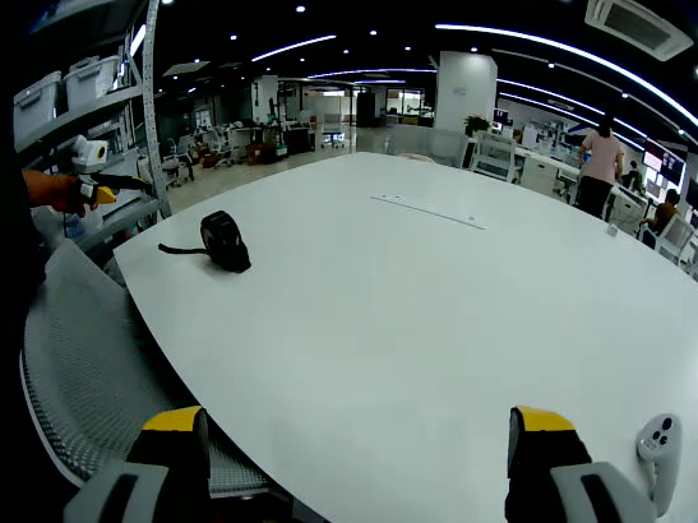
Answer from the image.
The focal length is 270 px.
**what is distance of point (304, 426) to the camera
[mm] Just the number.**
205

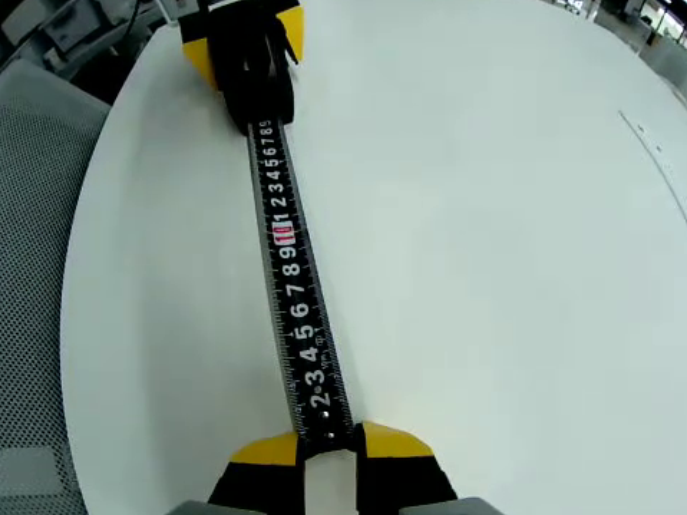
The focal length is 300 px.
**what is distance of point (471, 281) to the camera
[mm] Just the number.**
144

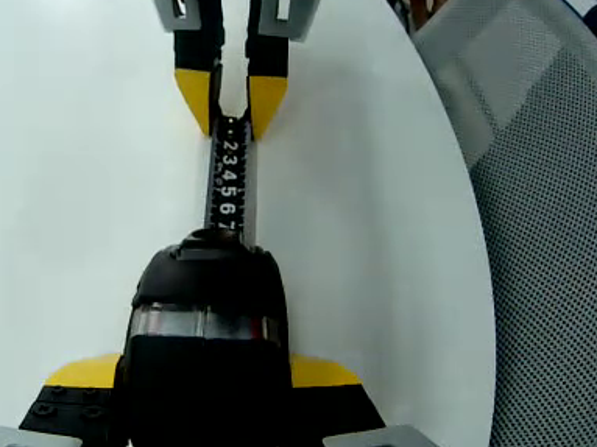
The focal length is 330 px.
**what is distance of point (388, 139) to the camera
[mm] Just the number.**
231

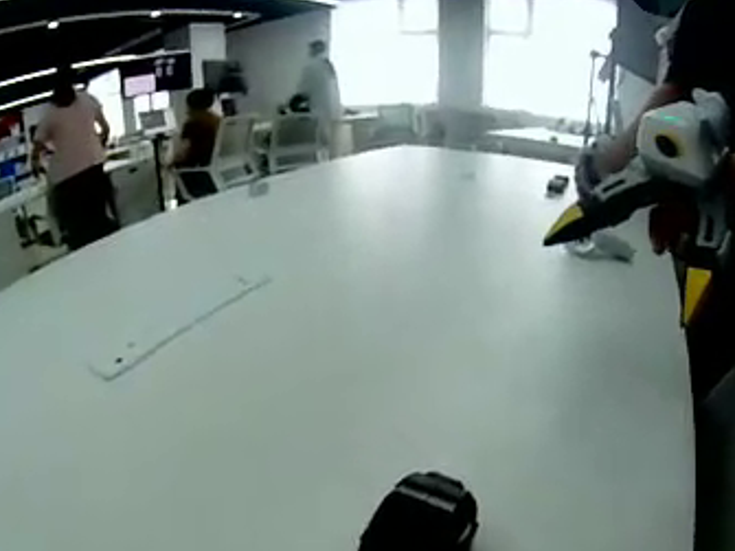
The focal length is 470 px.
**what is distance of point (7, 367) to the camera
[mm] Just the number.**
504

